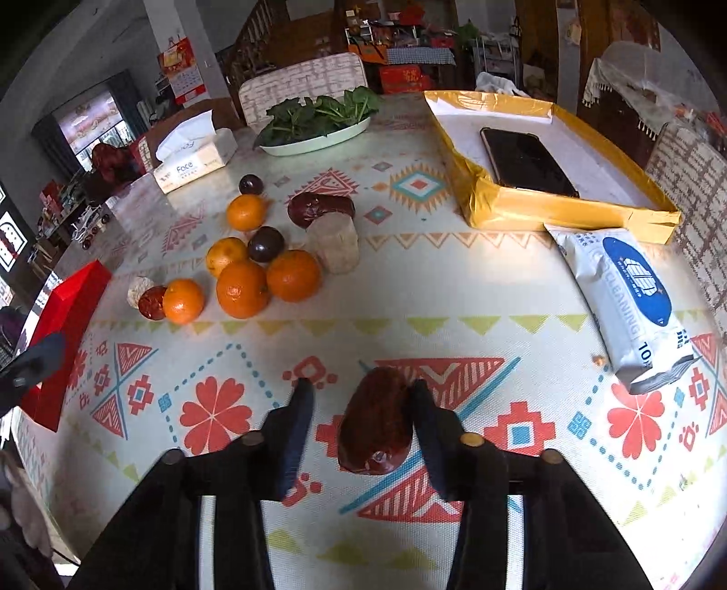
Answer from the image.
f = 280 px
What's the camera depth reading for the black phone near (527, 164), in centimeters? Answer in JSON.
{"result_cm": 20.6}
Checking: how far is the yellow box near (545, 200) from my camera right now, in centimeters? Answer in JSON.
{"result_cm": 13.7}
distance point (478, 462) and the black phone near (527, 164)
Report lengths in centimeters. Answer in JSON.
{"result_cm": 26.9}
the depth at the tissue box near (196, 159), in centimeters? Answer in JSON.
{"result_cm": 34.8}
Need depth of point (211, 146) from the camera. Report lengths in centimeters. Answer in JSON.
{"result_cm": 33.8}
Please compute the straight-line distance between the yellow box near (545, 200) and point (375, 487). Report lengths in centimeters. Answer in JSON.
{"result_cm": 18.9}
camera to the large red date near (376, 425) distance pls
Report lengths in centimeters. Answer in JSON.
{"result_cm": 10.0}
